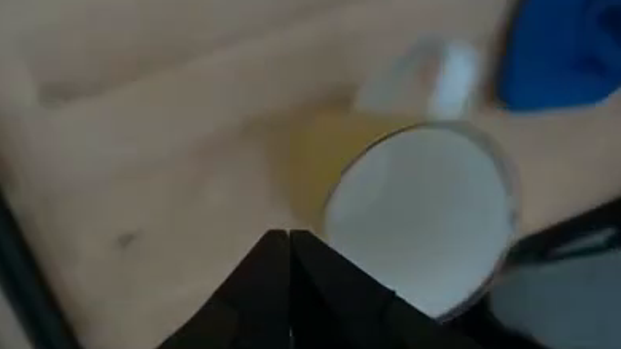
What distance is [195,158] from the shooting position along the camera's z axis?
1.054 ft

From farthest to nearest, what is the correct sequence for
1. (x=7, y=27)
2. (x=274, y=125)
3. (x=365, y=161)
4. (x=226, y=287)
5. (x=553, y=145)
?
(x=553, y=145) → (x=274, y=125) → (x=7, y=27) → (x=365, y=161) → (x=226, y=287)

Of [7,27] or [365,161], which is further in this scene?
[7,27]

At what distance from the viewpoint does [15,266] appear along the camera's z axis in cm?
29.0

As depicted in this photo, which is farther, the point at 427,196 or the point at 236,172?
the point at 236,172

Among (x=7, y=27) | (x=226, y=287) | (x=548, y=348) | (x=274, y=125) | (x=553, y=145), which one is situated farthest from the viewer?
(x=548, y=348)

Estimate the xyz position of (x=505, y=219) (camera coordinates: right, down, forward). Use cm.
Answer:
(8.5, 2.0, 24.1)

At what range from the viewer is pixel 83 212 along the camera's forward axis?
1.020 ft

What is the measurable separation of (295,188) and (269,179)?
2.1 cm

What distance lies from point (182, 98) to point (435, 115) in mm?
168

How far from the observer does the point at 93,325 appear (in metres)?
0.333

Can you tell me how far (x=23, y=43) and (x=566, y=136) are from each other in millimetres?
365

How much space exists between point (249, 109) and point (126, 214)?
4.07 inches

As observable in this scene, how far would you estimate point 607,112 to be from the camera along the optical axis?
1.290 ft

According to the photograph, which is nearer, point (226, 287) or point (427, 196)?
point (226, 287)

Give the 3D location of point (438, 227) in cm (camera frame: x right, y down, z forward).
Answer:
(5.4, 2.3, 23.1)

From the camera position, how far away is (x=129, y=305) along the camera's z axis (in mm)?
337

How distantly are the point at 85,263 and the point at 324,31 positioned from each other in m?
0.213

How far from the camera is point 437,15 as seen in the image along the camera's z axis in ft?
1.108

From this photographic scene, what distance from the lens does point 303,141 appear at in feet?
1.068

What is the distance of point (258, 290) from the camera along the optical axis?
0.076m

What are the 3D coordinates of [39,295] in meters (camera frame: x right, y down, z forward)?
(-0.168, 0.075, 0.300)

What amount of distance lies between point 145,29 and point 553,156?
29.6cm
